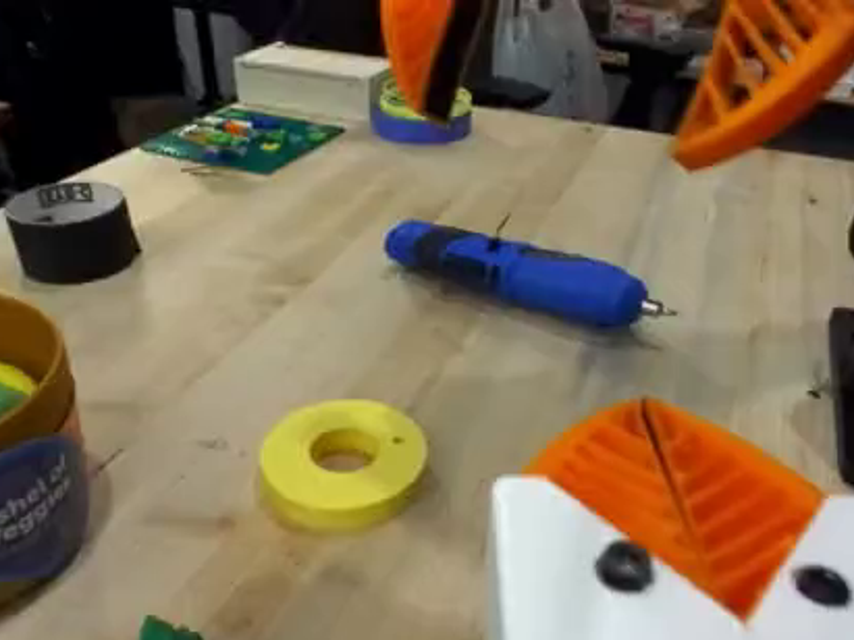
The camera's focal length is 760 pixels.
[request] Width across the screwdriver, please. In inches, please. A rough figure will do.
[reply] 2 inches.
[request] Give the true size of the screwdriver along its longest axis. In inches, please. A rough figure will do.
[reply] 9 inches.
[request] At what distance from the camera does the black tape roll appear (inches)? A rough figure will do.
[reply] 22 inches.
